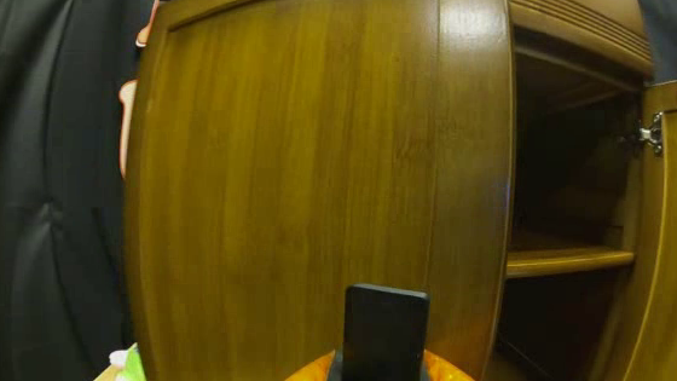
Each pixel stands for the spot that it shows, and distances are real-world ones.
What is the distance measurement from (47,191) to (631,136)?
1223 millimetres

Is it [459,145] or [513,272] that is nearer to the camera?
[459,145]

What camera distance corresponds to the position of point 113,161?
0.865 m

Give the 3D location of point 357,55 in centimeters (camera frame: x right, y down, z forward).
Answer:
(0.8, -7.0, 16.7)

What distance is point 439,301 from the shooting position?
147mm

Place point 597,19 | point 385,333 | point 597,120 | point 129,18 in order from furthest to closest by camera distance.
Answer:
point 129,18 > point 597,120 > point 597,19 > point 385,333

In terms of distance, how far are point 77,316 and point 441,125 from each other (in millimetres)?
1119

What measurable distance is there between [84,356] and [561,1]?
4.332 ft

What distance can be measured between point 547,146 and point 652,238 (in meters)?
0.270

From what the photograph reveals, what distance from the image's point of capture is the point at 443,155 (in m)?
0.152

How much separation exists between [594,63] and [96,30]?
3.620 feet

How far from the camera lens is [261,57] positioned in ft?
0.611

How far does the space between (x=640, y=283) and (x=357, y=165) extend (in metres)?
0.410

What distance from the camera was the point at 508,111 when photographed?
0.138 metres

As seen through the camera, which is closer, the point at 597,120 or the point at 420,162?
the point at 420,162

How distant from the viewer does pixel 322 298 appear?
6.64 inches

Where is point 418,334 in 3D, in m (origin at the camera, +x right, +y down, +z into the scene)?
(0.026, 0.055, 0.119)

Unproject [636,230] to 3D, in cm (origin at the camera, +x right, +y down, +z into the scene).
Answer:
(35.2, 5.7, 35.7)

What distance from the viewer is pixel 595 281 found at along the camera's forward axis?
42.8 cm

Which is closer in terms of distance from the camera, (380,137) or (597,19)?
(380,137)

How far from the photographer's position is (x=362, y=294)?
0.126 meters

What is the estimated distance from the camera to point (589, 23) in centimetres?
29.2

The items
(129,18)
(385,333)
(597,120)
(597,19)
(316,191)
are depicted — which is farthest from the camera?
(129,18)
